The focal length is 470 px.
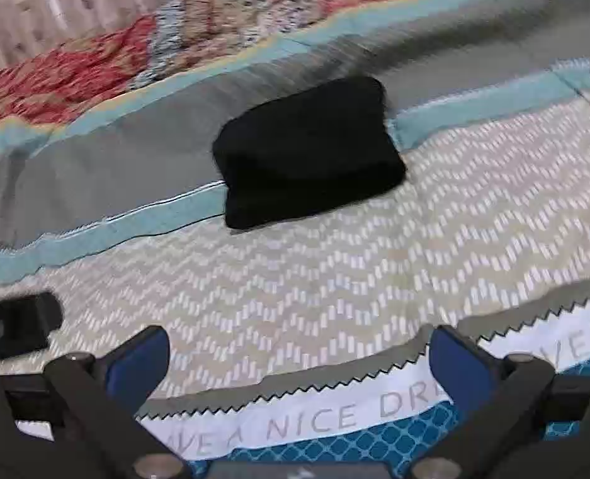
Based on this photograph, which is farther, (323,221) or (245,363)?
(323,221)

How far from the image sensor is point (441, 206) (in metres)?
0.338

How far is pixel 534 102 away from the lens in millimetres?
405

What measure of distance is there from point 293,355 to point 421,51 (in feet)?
1.526

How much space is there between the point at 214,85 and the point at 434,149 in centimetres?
39.1

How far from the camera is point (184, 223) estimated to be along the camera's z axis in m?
0.527

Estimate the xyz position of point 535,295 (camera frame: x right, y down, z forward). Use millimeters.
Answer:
(132, 32, 233)

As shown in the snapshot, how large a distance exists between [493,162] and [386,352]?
0.631 ft

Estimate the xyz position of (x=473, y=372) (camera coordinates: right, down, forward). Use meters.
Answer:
(0.041, 0.031, 0.101)

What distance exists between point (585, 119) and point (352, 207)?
22.5 centimetres

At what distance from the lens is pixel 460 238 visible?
0.302 meters

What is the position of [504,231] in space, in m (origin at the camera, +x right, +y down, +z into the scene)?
(0.137, -0.004, 0.287)

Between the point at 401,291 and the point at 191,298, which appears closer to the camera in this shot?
the point at 401,291

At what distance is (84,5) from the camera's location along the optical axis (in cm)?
117.6

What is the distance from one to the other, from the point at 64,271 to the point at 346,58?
0.472 meters

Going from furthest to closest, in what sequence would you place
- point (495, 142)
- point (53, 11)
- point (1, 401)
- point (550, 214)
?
point (53, 11)
point (495, 142)
point (550, 214)
point (1, 401)

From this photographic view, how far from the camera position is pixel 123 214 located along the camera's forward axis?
0.616 meters

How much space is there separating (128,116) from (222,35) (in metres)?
0.319

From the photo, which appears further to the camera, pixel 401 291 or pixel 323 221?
pixel 323 221

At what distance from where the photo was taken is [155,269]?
0.473 meters

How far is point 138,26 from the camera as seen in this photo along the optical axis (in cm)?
101.9

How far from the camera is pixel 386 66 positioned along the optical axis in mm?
597

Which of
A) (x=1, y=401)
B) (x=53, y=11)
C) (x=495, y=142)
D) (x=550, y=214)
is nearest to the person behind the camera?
(x=1, y=401)
